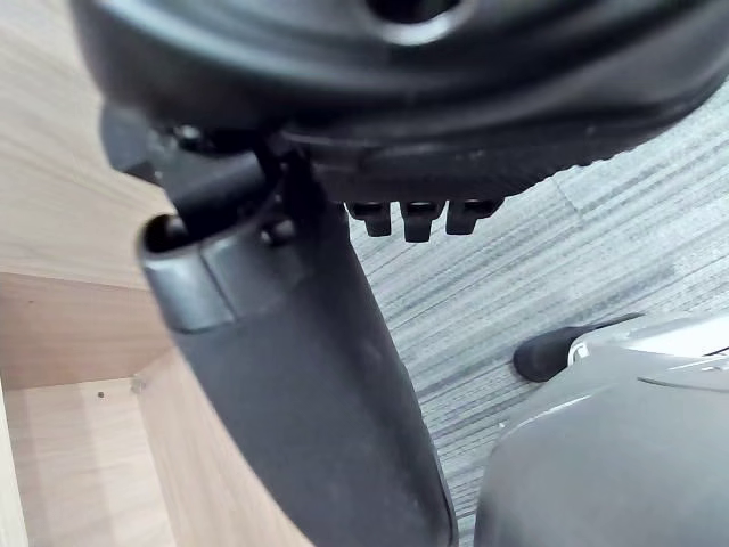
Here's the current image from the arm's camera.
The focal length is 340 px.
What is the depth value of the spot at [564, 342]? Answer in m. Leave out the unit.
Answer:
0.51
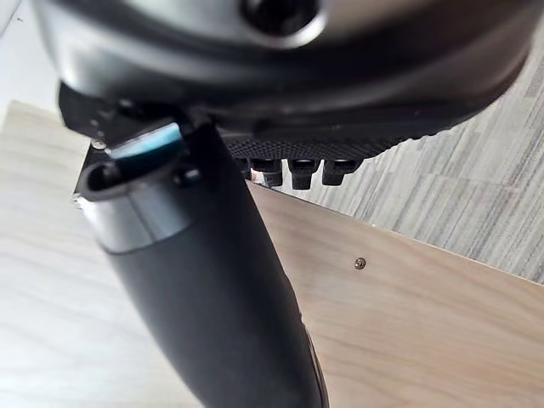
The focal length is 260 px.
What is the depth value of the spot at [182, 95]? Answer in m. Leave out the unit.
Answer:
0.05
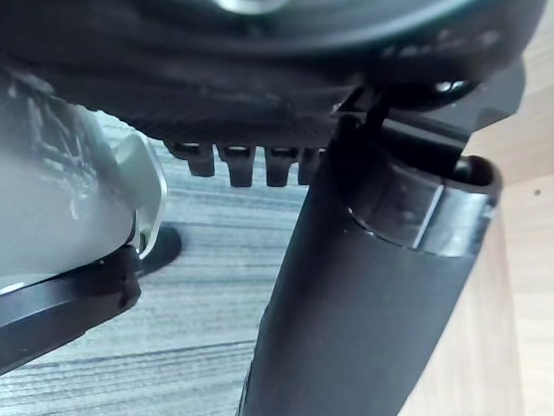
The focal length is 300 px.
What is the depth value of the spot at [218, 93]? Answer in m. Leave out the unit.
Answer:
0.05
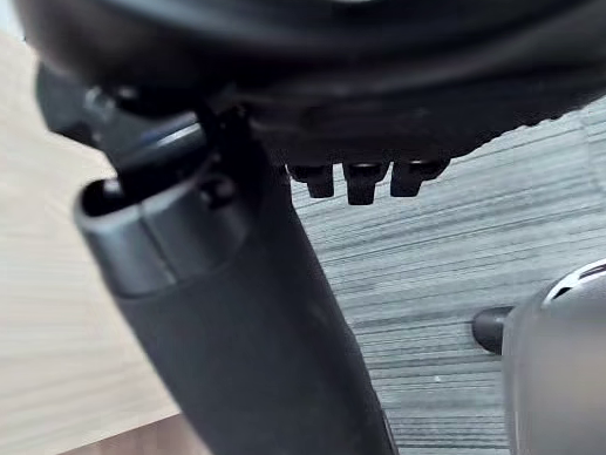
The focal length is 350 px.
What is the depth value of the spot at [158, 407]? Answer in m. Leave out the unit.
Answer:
0.45
